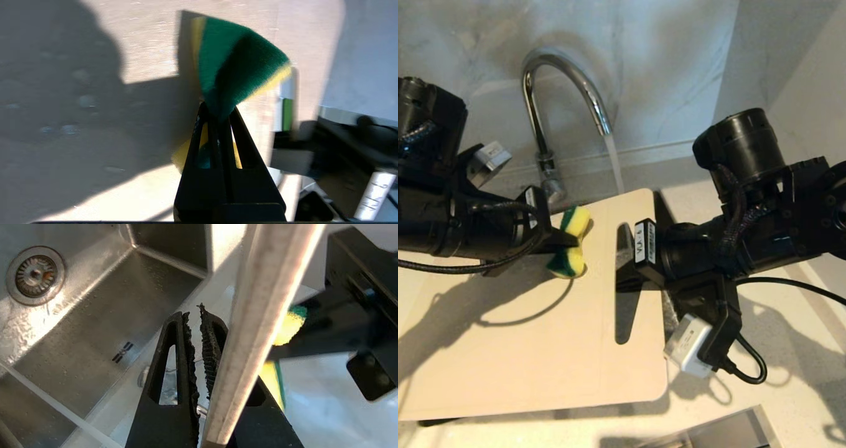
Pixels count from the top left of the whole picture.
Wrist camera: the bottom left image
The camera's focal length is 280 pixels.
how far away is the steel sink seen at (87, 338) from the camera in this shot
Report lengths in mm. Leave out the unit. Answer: 558
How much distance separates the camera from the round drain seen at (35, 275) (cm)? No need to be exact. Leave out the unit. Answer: 51
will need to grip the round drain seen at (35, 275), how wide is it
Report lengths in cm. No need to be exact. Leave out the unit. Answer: 12
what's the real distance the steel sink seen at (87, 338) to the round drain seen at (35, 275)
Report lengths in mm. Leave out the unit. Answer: 153
